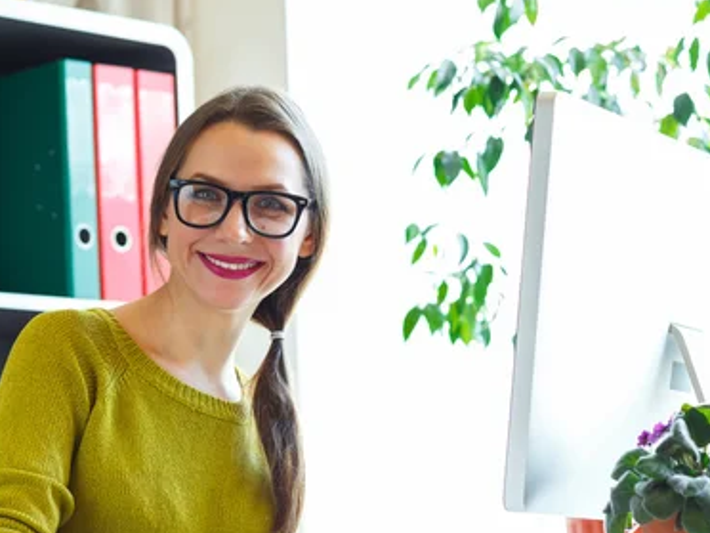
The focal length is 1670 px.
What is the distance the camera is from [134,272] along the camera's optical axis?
287 centimetres

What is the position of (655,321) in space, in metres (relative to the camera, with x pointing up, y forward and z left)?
(-0.05, 1.57, -0.28)

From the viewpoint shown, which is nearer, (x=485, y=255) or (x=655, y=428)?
(x=655, y=428)

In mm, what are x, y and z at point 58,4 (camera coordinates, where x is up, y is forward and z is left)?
(495, 3140, 562)

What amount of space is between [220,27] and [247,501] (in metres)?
1.50

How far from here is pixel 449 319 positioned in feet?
9.02

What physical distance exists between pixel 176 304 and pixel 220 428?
15cm

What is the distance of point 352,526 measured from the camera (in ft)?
10.0

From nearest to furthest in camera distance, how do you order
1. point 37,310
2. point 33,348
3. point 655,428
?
1. point 655,428
2. point 33,348
3. point 37,310

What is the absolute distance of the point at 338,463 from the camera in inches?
121

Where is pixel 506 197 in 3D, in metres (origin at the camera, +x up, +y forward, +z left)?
(0.13, 3.07, -0.28)

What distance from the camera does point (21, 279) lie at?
2.85m

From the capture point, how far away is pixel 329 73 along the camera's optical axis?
310 centimetres

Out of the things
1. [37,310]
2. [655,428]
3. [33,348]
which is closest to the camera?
[655,428]

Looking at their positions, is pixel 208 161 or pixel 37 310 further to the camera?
pixel 37 310

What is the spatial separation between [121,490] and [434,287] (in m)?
1.23

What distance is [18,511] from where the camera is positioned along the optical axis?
1526 millimetres

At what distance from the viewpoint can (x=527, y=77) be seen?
267cm

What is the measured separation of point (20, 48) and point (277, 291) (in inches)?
48.1

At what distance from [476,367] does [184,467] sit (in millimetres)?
1460

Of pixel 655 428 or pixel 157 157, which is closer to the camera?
pixel 655 428

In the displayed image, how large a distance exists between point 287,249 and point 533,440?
0.45m

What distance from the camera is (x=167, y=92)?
2978 millimetres
